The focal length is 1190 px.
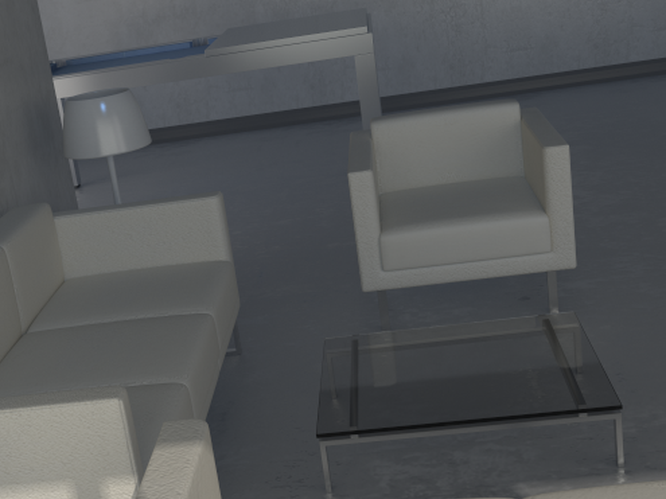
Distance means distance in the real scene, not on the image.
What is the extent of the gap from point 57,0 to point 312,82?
195cm

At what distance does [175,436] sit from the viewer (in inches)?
85.9

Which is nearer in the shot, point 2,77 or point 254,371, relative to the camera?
point 254,371

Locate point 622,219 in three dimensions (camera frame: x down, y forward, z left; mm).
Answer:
(-122, 5335, -1244)

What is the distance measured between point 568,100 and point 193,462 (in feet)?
21.7

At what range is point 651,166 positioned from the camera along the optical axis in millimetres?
6202

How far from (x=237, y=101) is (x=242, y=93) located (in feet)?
0.24

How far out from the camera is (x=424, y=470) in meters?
3.24

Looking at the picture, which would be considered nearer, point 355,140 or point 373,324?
point 373,324

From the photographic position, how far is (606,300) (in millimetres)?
4367

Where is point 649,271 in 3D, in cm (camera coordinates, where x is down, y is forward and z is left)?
(9, 462, -118)

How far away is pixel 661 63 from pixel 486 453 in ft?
19.8

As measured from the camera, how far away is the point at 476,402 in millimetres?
3161

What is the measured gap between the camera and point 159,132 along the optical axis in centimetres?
892

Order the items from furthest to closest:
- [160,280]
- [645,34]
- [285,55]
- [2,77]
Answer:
[645,34], [285,55], [2,77], [160,280]

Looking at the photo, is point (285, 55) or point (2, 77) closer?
point (2, 77)

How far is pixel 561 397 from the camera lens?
313cm

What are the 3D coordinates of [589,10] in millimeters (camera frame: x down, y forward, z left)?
(-1650, 8629, -1765)

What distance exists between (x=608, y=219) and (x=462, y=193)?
1.08m

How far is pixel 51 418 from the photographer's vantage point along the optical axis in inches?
95.3

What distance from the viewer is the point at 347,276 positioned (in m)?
5.05

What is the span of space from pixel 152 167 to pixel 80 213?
154 inches

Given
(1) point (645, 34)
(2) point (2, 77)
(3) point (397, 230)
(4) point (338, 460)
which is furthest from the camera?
(1) point (645, 34)
